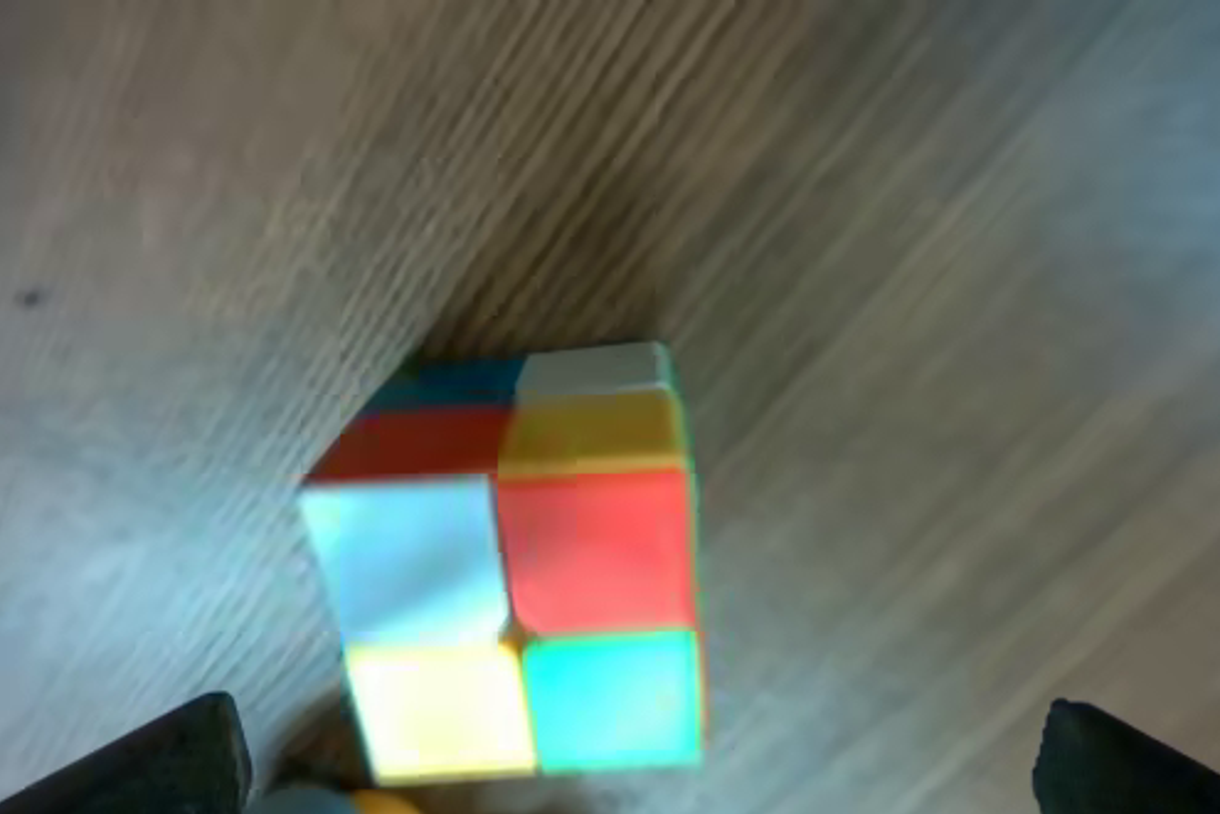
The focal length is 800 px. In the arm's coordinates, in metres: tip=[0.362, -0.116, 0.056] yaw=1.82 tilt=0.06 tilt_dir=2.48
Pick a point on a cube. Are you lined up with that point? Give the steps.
Cube: at (523, 556)
Spot straight below the gripper: (642, 649)
Error right in the image: about -0.015 m
Error up in the image: about 0.015 m
Image right, in the arm's axes = (cos(yaw), sin(yaw)) = (cos(1.82), sin(1.82)) = (-0.247, 0.969)
Image up, in the arm's axes = (-sin(yaw), cos(yaw)) = (-0.969, -0.247)
Move = error right * image right + error up * image up = -0.015 * (-0.247, 0.969) + 0.015 * (-0.969, -0.247) = (-0.011, -0.018) m
Goal = tip + move = (0.362, -0.116) + (-0.011, -0.018) = (0.351, -0.134) m
Distance to move = sqrt((-0.011)^2 + (-0.018)^2) = 0.021 m
Lined up (within 0.02 m)? 0.021 >= 0.02, so no
